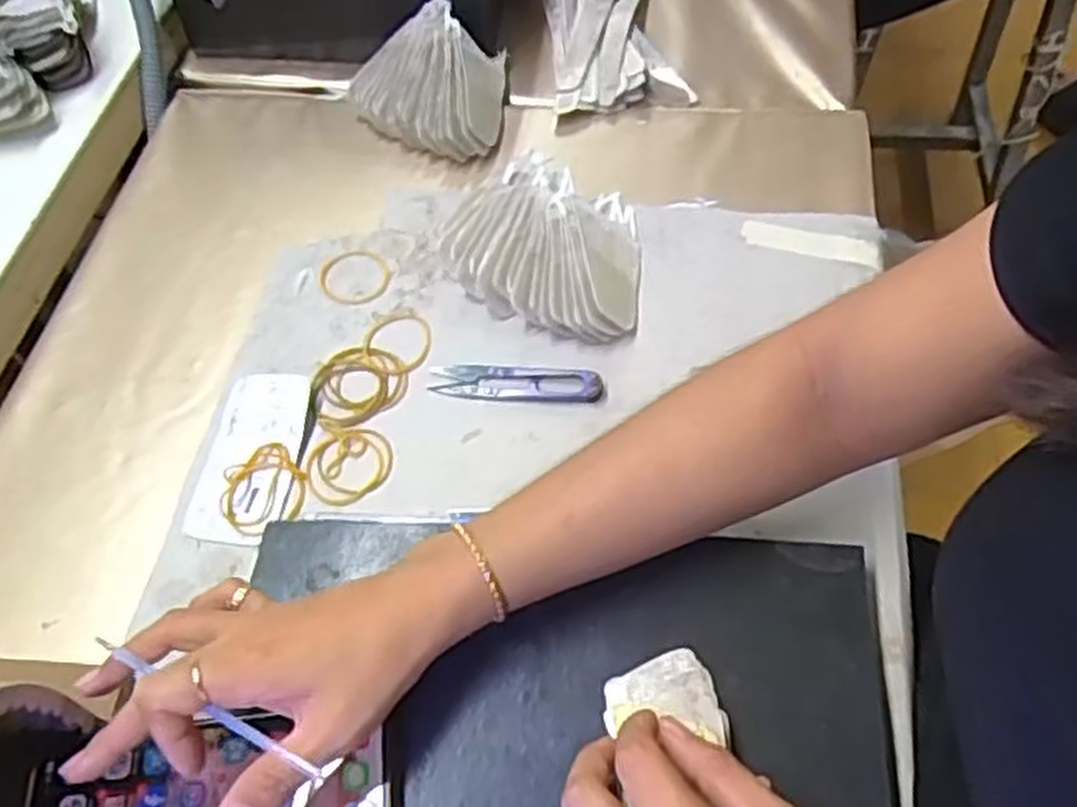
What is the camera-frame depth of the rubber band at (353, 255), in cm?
57.9
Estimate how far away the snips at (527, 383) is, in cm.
51.7
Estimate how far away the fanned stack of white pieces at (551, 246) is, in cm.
56.0
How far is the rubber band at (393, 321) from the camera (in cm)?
54.3
